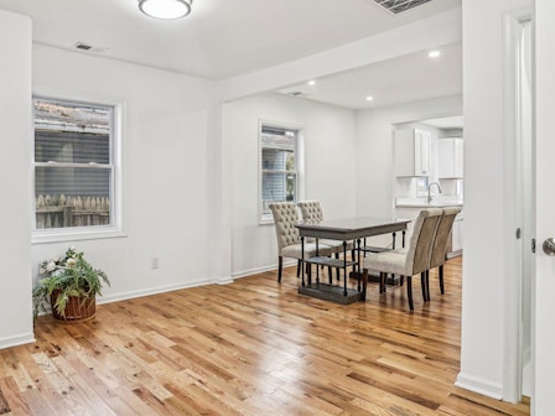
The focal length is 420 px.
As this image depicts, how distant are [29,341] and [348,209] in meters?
5.51

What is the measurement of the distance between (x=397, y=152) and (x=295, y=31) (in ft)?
14.0

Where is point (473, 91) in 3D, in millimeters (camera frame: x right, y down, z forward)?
(1147, -691, 2530)

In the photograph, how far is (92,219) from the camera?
4268mm

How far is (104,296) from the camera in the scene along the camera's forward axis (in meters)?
4.24

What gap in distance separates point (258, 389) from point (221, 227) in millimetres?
2830

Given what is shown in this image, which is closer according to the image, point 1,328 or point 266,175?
point 1,328

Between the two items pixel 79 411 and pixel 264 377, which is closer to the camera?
pixel 79 411

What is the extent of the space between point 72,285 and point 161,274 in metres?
1.23

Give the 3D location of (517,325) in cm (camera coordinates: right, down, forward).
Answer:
(134, 65, 248)

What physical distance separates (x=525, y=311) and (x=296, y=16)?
2.61m

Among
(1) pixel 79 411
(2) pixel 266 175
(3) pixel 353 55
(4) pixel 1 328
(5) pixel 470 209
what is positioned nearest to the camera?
(1) pixel 79 411

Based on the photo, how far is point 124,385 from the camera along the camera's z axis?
2500 millimetres

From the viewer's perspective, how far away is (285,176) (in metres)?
6.47

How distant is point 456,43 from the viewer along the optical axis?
3.24m

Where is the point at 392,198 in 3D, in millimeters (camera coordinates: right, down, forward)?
(1912, -165, 7198)

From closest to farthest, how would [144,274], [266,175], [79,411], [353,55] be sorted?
[79,411] < [353,55] < [144,274] < [266,175]

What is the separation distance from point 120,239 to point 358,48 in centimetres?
303

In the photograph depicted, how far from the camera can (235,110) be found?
18.1 ft

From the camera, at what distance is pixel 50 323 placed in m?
3.62

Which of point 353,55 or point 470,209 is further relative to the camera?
point 353,55

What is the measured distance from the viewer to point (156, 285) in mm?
4687

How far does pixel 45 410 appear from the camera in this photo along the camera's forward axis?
2198mm
